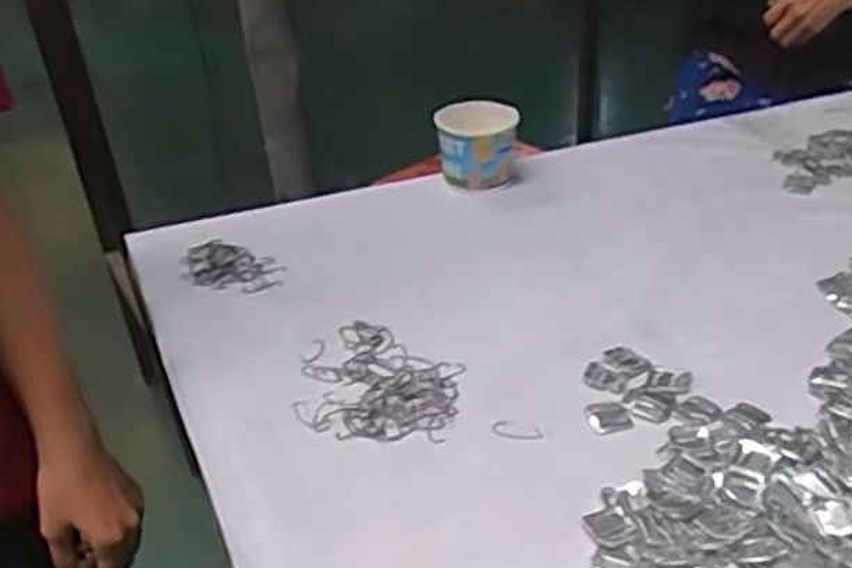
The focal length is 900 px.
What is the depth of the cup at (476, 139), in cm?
100.6
